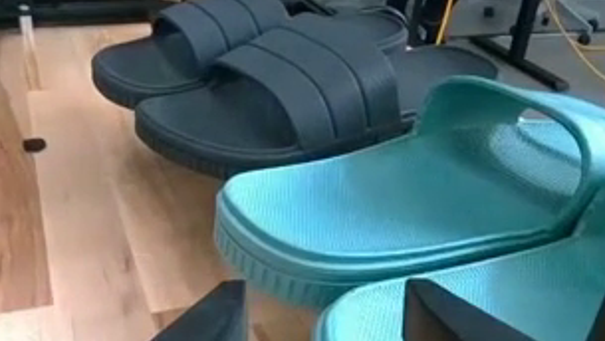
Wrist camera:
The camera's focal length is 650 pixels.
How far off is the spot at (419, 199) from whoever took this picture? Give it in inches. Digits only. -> 10.4
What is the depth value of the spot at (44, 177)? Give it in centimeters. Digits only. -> 40.8
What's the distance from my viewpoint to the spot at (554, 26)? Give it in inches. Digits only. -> 161.0
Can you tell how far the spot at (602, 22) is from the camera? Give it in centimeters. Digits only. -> 436.0
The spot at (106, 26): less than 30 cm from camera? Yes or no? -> no
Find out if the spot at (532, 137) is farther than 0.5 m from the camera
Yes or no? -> no
